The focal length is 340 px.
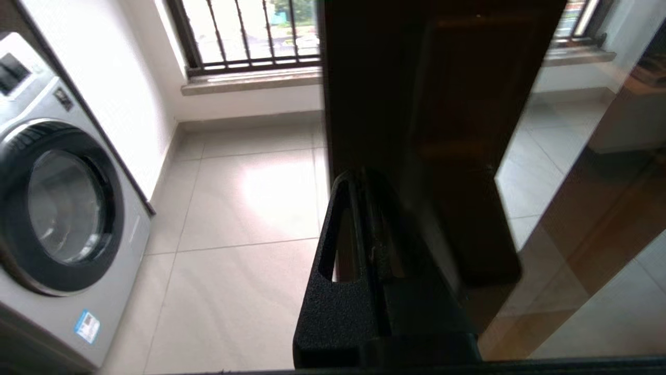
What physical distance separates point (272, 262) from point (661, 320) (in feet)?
4.437

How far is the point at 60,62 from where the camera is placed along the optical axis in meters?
1.027

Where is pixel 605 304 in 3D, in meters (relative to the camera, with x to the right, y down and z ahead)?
(0.949, 0.403, 1.137)

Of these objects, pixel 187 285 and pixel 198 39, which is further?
pixel 198 39

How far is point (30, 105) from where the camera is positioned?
86.4 cm

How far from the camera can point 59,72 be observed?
1007 mm

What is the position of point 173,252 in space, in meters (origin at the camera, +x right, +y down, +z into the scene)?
(-0.639, 0.264, 1.366)

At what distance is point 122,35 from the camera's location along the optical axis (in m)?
1.400

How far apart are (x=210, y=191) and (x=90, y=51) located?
0.700m

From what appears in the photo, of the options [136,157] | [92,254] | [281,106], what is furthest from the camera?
[281,106]

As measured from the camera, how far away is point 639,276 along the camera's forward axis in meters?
1.198

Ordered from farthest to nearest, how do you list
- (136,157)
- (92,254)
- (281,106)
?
(281,106)
(136,157)
(92,254)

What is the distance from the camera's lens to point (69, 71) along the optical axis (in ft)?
3.495

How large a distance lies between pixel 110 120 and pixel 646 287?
2.039 meters

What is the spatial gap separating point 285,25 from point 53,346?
61.39 inches

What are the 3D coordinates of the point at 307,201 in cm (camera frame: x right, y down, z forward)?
(-10.4, 6.2, 151.9)

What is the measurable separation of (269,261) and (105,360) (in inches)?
24.12

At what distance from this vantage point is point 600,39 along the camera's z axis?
1.735m

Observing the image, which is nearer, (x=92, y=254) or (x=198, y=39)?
(x=92, y=254)

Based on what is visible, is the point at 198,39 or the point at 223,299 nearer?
the point at 223,299

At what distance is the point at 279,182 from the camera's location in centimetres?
160.7

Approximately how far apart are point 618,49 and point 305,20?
1.603m

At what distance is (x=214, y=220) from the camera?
1.471 m
